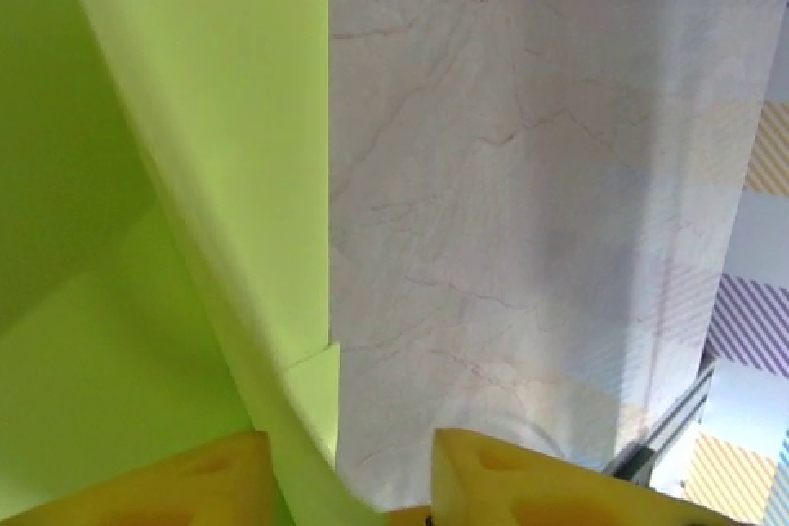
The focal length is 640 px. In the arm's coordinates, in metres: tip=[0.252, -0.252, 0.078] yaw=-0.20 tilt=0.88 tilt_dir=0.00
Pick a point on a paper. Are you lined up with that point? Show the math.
Paper: at (69, 348)
Where the gripper would land if lowered straight down: (124, 340)
Error right in the image ≈ -0.011 m
Error up in the image ≈ 0.002 m
Image right, in the arm's axes = (cos(yaw), sin(yaw)) = (cos(-0.20), sin(-0.20)) = (0.980, -0.199)
Image up, in the arm's axes = (-sin(yaw), cos(yaw)) = (0.199, 0.980)
Move = error right × image right + error up × image up = -0.011 × (0.980, -0.199) + 0.002 × (0.199, 0.980) = (-0.010, 0.004) m
Goal = tip + move = (0.252, -0.252) + (-0.010, 0.004) = (0.242, -0.248) m
Length of the move = √((-0.010)² + 0.004²) = 0.011 m
Lined up (within 0.02 m)? 0.011 < 0.02, so yes
